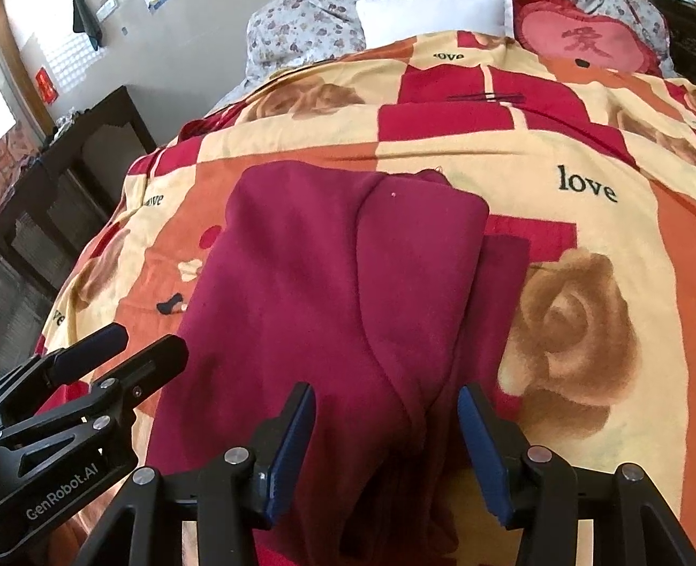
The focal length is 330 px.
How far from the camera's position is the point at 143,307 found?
30.3cm

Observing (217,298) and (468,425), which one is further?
(217,298)

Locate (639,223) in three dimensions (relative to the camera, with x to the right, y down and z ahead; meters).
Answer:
(0.235, -0.056, 0.190)

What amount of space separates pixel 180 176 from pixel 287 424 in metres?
0.44

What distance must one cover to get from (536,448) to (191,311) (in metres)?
0.19

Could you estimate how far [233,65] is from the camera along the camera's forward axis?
117.8cm

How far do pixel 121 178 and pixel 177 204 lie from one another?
1.99m

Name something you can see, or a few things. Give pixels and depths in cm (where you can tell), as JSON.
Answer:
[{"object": "dark table", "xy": [58, 184]}, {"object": "garment", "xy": [326, 313], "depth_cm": 16.5}]

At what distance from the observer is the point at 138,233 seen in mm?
371

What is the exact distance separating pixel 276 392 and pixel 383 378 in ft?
0.18

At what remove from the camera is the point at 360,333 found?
6.00 inches

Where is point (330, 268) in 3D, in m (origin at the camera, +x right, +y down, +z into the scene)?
(-0.010, -0.008, 0.179)

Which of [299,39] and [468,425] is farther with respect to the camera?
[299,39]

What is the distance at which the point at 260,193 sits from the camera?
0.781 feet

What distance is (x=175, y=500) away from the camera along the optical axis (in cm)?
6.1

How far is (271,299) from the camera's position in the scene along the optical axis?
0.595ft

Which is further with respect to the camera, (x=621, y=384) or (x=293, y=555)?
(x=621, y=384)

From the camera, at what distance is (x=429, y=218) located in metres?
0.18
